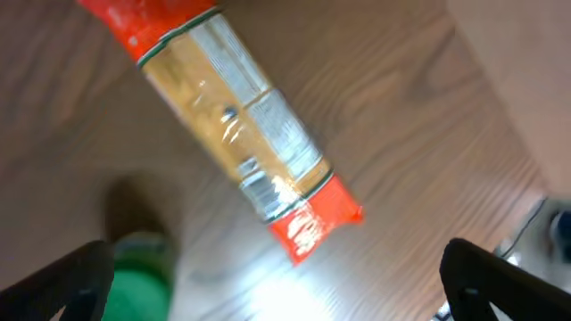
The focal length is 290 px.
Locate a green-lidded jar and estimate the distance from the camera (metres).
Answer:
(138, 285), 0.199 metres

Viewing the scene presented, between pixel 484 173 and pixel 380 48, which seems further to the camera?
pixel 484 173

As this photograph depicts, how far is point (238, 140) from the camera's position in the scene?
257 mm

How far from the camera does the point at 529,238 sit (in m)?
0.40

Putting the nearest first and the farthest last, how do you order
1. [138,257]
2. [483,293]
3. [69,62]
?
[483,293]
[138,257]
[69,62]

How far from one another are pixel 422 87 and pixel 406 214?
0.15 metres

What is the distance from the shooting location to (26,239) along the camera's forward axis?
0.832 feet

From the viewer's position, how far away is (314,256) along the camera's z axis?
1.059 ft

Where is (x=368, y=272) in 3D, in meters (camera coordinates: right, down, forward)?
(0.101, 0.135, 0.342)

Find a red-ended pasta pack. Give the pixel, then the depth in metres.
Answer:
(231, 125), 0.254 metres

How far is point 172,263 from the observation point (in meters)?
0.25

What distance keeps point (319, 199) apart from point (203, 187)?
4.51 inches

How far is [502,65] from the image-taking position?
349 mm

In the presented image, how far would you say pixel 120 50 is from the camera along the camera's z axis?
25.5 centimetres

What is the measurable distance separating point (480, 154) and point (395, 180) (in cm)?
12.4

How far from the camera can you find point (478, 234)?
37.7 centimetres

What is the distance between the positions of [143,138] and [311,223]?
0.587ft

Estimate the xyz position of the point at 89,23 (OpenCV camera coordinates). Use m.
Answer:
(-0.166, -0.117, 0.247)

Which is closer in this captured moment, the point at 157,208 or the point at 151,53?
the point at 151,53
